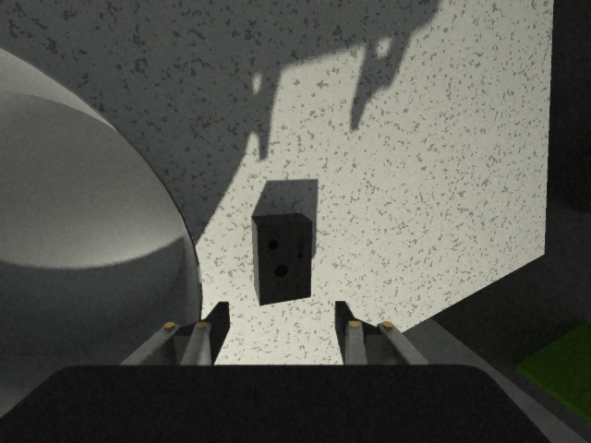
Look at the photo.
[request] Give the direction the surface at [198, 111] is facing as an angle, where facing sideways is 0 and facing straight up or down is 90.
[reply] About 90°.
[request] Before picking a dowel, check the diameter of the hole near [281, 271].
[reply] About 0.011m.
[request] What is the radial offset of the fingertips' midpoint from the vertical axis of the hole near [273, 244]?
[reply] About 0.019m.
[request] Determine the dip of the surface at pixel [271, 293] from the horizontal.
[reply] About 0°.
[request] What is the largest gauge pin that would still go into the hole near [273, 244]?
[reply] About 0.008m.
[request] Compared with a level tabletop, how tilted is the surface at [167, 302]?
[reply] About 78°.
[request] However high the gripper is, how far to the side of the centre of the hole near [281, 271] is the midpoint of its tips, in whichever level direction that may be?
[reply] About 0.017m.
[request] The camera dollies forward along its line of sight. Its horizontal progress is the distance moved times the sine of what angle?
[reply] About 24°.
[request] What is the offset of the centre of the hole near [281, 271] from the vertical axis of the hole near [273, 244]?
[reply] About 0.024m.
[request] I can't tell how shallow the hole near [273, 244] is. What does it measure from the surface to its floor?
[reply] About 0.012m.
